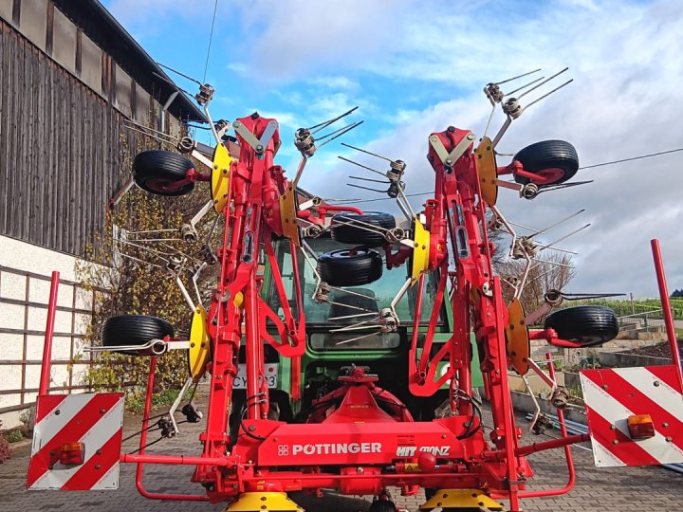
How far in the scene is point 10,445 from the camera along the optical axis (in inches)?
374

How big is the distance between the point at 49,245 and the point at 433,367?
946 centimetres

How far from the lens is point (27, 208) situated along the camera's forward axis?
1085 cm

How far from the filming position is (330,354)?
5091 mm

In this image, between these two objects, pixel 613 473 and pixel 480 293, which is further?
pixel 613 473

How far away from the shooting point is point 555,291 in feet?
12.1

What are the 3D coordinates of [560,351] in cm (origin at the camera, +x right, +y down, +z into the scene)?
(725, 316, 2031)

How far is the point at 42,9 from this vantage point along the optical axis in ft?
38.6

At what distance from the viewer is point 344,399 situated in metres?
4.40

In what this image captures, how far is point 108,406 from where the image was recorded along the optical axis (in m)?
3.56

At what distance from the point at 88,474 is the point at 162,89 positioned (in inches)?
607

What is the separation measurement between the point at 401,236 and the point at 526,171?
957 mm

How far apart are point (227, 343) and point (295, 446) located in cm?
78

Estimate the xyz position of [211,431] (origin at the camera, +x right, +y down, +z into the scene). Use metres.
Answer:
(-0.77, 1.04, 3.61)

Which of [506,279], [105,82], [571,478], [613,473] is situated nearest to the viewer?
[571,478]

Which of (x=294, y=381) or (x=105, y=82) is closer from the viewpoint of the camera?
(x=294, y=381)

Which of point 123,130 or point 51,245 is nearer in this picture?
point 51,245

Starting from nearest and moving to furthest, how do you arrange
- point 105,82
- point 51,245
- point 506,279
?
point 506,279
point 51,245
point 105,82

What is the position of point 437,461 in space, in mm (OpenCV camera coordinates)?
(578, 1233, 3668)

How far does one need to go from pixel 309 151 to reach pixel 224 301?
113cm

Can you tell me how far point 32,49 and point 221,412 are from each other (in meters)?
10.3

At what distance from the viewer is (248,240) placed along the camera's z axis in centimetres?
420

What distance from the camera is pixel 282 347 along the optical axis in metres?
4.43
